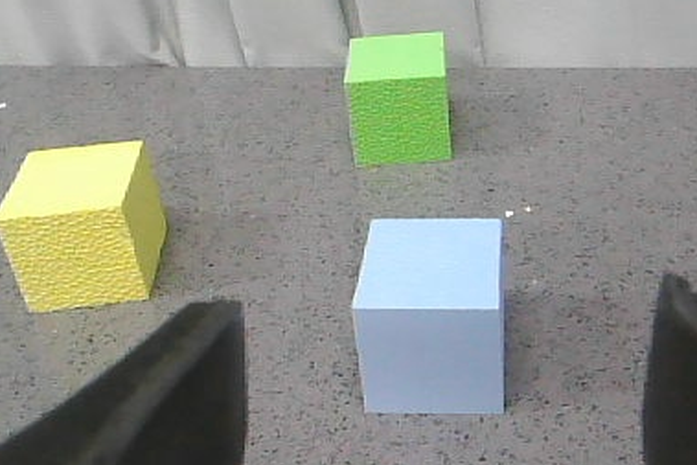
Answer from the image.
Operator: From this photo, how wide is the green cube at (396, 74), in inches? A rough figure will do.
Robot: 2
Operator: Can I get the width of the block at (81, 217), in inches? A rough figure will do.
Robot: 3
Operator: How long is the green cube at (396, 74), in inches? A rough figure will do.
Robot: 3
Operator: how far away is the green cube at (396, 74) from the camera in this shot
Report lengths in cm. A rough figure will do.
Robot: 53
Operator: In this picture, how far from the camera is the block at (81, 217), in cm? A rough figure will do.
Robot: 44
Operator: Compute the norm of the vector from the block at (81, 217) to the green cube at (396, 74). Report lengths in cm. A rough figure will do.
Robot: 19
